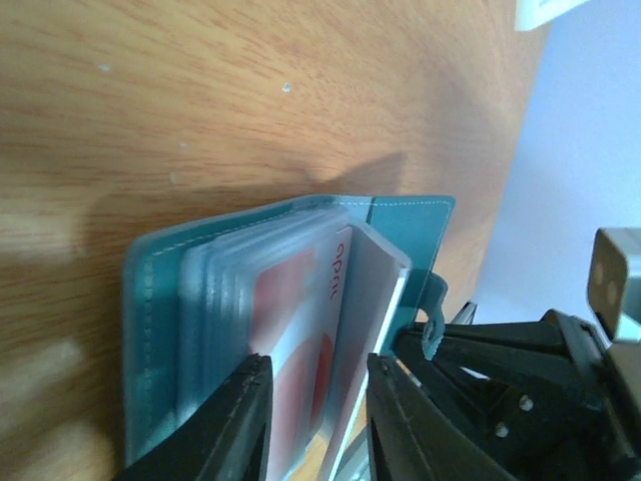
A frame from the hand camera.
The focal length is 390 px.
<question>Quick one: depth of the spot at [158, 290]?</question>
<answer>0.082 metres</answer>
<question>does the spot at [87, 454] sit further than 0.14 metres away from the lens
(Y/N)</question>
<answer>N</answer>
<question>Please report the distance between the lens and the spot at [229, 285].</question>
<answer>0.086 metres</answer>
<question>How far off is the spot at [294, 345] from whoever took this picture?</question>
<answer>0.115 metres</answer>
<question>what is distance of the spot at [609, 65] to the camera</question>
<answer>0.609 metres</answer>
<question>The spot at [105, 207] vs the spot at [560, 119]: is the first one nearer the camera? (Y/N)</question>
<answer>Y</answer>
